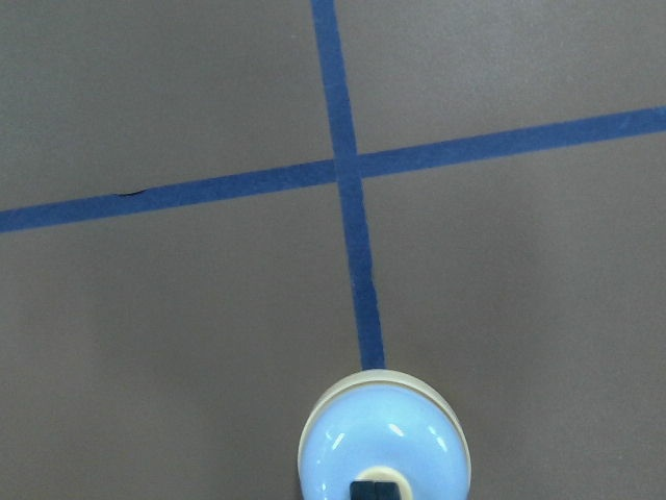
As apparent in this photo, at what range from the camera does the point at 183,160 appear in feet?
0.679

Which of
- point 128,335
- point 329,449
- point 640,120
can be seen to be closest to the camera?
point 329,449

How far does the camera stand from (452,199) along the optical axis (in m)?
0.193

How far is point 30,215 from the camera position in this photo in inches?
8.47

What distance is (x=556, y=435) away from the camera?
18.5 cm

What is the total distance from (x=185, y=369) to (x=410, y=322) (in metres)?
0.097

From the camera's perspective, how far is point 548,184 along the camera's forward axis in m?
0.189

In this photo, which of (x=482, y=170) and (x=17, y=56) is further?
(x=17, y=56)

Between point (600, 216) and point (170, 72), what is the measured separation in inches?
7.39

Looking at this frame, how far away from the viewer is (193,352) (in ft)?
0.668

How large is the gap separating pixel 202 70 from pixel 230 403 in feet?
0.468

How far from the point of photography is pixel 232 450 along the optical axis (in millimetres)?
200

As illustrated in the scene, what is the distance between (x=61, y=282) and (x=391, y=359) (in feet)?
0.484

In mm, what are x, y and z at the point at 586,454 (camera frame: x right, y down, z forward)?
(97, 79, 183)

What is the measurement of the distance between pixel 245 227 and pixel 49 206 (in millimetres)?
91

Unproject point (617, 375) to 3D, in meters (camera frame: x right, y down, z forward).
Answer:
(0.109, 0.049, 0.183)

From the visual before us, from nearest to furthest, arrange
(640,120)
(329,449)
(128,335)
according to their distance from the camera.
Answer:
(329,449), (640,120), (128,335)

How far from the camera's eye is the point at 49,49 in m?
0.217

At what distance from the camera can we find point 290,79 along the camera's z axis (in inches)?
7.98

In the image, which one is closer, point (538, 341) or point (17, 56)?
point (538, 341)

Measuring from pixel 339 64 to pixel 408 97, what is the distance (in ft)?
0.105

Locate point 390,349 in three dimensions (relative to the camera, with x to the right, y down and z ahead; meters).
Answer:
(0.023, 0.041, 0.193)

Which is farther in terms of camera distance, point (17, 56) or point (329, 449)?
point (17, 56)
